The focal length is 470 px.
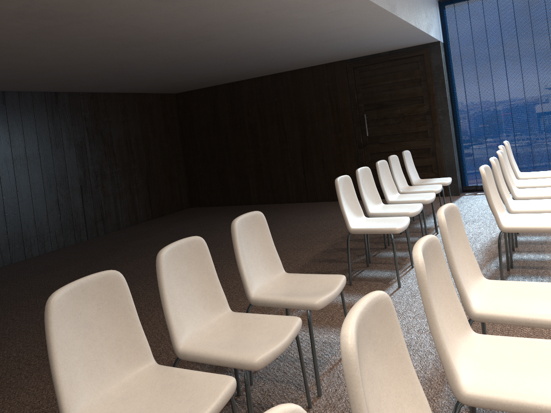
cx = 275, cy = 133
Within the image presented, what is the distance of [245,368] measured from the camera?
1.90m

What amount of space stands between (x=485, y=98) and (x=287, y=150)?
3508 millimetres

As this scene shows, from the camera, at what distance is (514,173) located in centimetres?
537

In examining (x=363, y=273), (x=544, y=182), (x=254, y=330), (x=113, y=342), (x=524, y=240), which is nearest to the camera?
(x=113, y=342)

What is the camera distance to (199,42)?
5.23 metres

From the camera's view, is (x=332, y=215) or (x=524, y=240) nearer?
(x=524, y=240)

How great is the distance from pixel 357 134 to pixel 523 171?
2623 mm

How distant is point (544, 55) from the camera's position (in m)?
6.93

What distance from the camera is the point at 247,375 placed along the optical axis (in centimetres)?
190

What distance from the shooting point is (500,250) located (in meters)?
3.42

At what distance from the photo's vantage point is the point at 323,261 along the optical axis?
4.81 m

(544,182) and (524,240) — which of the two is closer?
(524,240)

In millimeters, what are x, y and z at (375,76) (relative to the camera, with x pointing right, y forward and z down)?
(1693, 7999, -978)

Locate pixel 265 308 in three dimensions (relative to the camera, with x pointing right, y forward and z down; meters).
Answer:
(-0.08, 3.70, 1.38)

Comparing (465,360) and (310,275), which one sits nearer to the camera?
(465,360)

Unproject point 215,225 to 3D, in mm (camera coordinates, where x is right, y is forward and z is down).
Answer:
(-965, 7586, 1479)

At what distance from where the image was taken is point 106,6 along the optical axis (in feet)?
11.6

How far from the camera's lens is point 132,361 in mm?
1904

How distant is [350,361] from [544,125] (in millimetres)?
7084

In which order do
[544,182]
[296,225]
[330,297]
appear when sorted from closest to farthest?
1. [330,297]
2. [544,182]
3. [296,225]

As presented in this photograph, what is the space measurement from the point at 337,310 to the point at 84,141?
19.3 ft

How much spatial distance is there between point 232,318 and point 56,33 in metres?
3.01

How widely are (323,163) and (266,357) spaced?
665 centimetres
